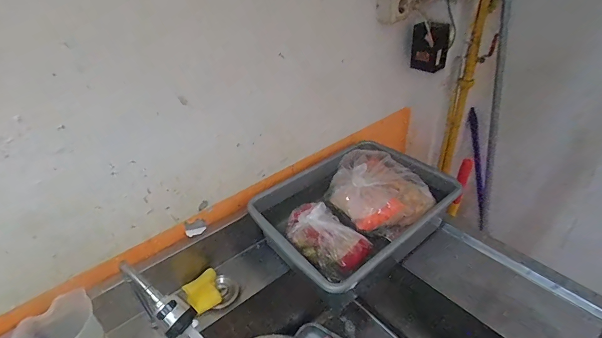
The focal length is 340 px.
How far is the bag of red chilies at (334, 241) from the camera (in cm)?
77.2
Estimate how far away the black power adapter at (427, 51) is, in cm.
97.8
